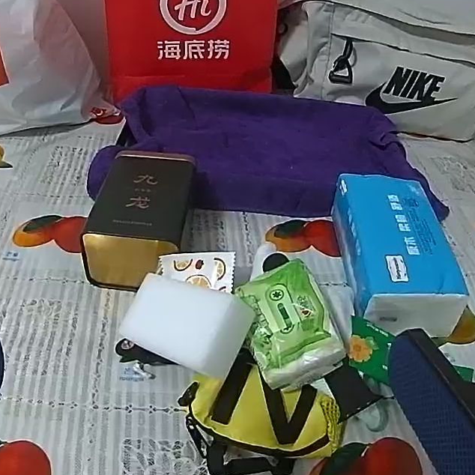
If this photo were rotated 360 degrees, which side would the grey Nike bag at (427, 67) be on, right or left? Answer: Right.
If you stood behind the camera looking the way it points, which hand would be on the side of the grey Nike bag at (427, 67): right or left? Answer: Right.
